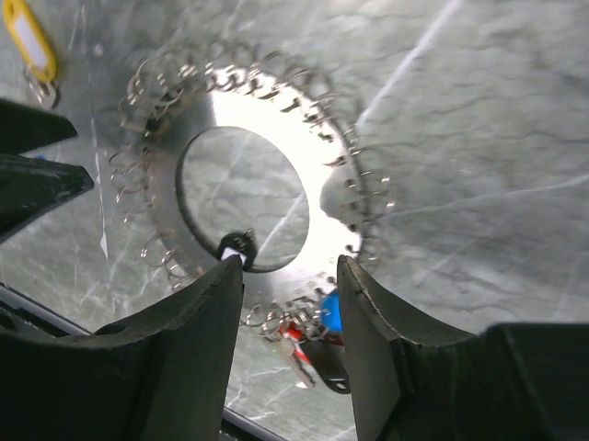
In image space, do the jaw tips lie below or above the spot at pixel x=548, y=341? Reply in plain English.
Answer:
The jaw tips appear above the spot at pixel x=548, y=341 in the image.
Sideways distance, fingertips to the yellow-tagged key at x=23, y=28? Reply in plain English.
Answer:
Close to 15.7 cm to the left.
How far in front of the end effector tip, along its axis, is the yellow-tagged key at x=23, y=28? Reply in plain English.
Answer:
Approx. 13.5 cm.
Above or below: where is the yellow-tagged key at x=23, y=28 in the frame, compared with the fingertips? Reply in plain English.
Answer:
The yellow-tagged key at x=23, y=28 appears above the fingertips in the frame.
